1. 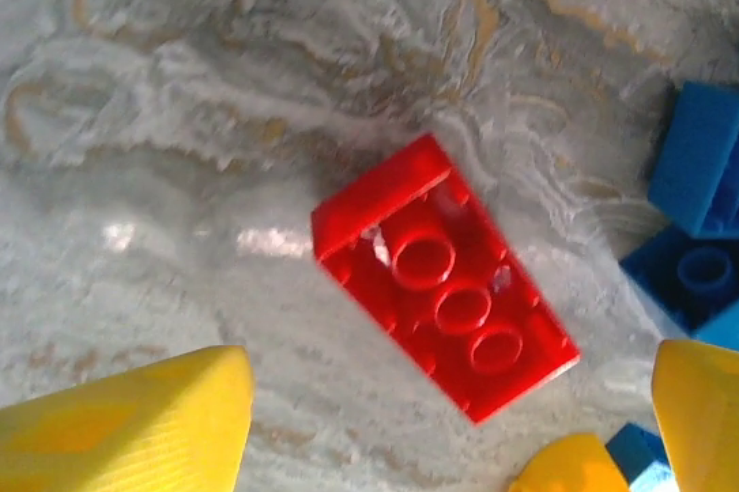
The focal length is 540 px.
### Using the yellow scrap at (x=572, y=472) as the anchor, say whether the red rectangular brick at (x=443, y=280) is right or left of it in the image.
left

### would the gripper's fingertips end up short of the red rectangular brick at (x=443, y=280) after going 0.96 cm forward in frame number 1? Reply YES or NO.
YES

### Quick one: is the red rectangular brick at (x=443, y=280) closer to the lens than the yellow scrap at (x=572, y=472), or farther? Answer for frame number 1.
closer

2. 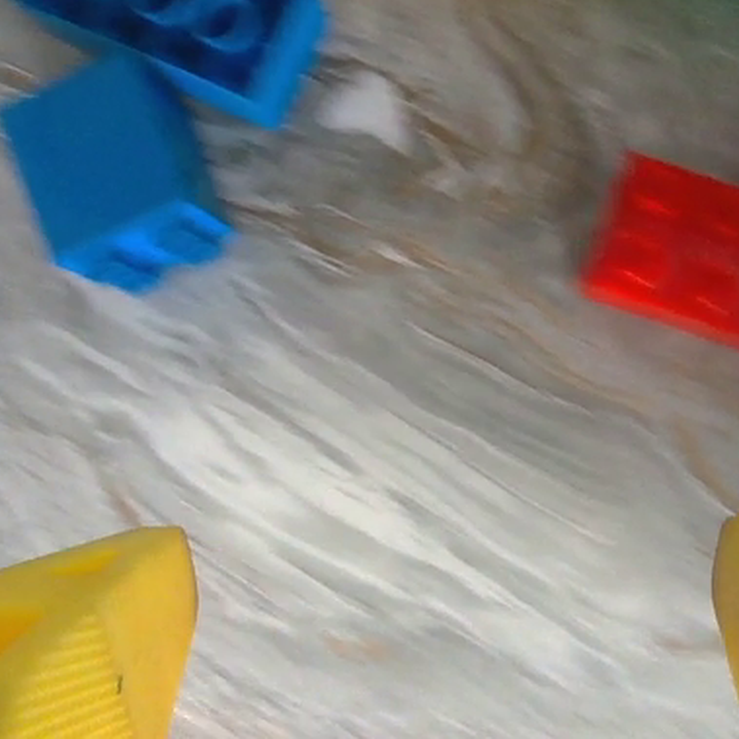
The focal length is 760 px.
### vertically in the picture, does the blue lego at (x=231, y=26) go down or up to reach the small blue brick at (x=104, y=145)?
down

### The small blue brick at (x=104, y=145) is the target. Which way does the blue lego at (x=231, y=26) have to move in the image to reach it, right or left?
left

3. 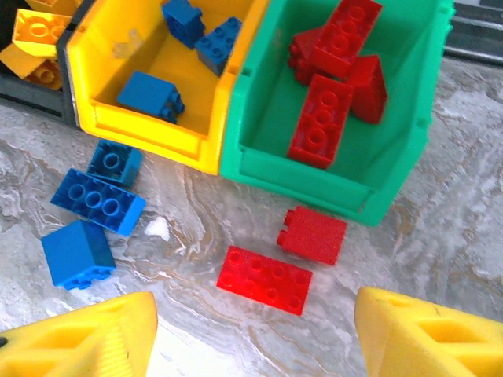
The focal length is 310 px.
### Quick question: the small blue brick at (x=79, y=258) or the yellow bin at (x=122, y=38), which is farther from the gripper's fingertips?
the yellow bin

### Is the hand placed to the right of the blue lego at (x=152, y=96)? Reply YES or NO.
YES

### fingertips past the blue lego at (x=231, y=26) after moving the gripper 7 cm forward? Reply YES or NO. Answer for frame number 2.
NO

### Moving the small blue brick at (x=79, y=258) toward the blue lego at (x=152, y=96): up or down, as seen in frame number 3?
up

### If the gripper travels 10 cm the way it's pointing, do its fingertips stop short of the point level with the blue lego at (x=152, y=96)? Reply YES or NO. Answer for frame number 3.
YES

